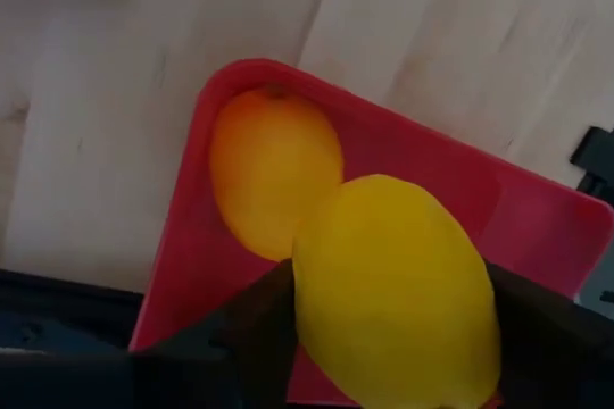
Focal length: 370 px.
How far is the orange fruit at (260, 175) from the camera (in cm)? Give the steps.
Real size ≈ 5.9 cm
Endpoints: (226, 225), (311, 102)
Size in the image = √((311 - 226)² + (225 - 102)²) = 150 px
Depth = focal length · real size / size in the image = 370 · 5.9 / 150 = 14.6 cm
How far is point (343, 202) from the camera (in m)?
0.089
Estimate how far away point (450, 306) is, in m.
0.075
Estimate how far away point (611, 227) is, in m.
0.170
